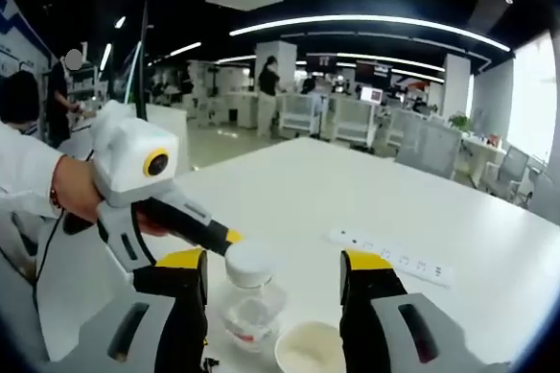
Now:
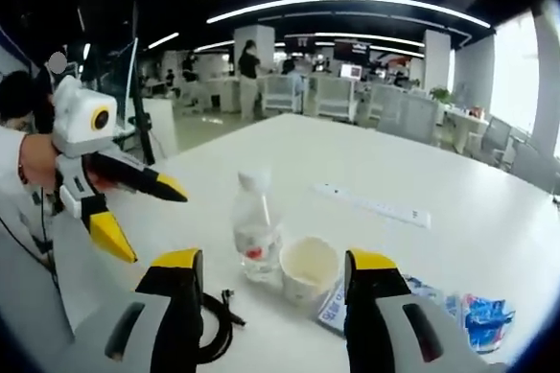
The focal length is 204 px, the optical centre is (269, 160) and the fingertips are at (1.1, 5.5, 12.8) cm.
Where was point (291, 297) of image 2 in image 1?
out of view
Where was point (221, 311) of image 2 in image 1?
out of view
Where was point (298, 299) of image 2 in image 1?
out of view
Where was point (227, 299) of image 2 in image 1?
[210, 369]
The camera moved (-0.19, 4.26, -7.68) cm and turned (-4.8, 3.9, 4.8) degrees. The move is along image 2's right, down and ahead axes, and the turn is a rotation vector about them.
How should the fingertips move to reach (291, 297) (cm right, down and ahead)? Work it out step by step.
Match in image 1: out of view, so can't triangulate
Depth ≈ 21.4 cm
Right of the camera ≈ 2.7 cm
Down from the camera ≈ 17.5 cm
Offset = (right, down, depth) - fingertips = (2.7, 17.5, 21.4) - (1.1, 5.5, 12.8) = (1.6, 12.0, 8.6) cm
Would the fingertips close on that exact spot? no
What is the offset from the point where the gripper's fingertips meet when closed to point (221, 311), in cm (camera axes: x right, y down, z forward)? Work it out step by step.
Match in image 1: out of view, so can't triangulate
Depth ≈ 19.7 cm
Right of the camera ≈ -5.9 cm
Down from the camera ≈ 18.9 cm
Offset = (right, down, depth) - fingertips = (-5.9, 18.9, 19.7) - (1.1, 5.5, 12.8) = (-7.0, 13.4, 6.9) cm
Would the fingertips close on that exact spot? no
